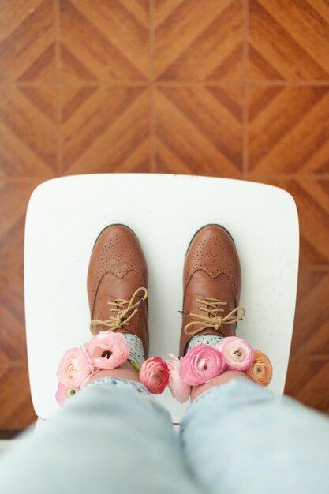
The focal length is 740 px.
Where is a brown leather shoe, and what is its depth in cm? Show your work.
Pixel: (118, 285)
Edges: (114, 225), (145, 357)
Span in the image = sqrt((145 - 114)^2 + (357 - 225)^2) = 136 px
True span: about 20.6 cm
Distance from the camera = focal length * true span / span in the image = 740 * 20.6 / 136 = 112.1 cm
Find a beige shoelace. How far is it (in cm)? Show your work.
Pixel: (212, 316)
Edges: (184, 327), (244, 308)
Span in the image = sqrt((244 - 184)^2 + (327 - 308)^2) = 63 px
True span: about 9.4 cm
Distance from the camera = focal length * true span / span in the image = 740 * 9.4 / 63 = 110.4 cm
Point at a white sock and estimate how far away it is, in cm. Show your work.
Pixel: (203, 341)
Edges: (186, 344), (224, 336)
Span in the image = sqrt((224 - 186)^2 + (344 - 336)^2) = 39 px
True span: about 5.7 cm
Distance from the camera = focal length * true span / span in the image = 740 * 5.7 / 39 = 108.2 cm
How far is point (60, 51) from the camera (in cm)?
133.8
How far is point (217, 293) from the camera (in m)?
1.142
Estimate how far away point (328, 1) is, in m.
1.348
